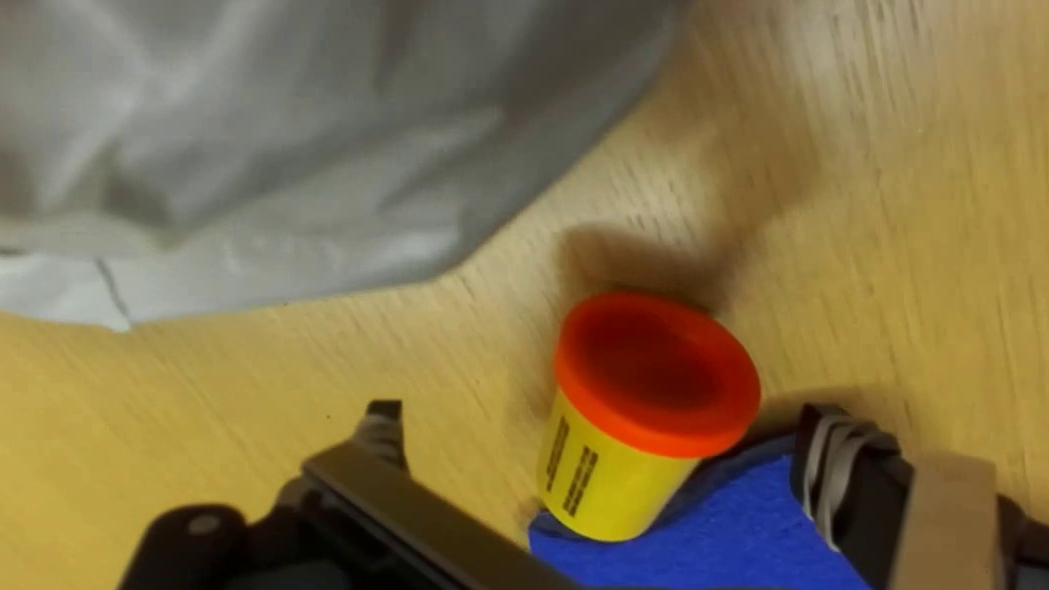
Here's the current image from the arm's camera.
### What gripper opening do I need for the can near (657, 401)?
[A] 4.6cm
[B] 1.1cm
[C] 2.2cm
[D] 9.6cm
[A]

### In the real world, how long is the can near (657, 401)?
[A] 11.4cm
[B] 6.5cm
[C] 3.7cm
[B]

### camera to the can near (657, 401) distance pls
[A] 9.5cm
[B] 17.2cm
[B]

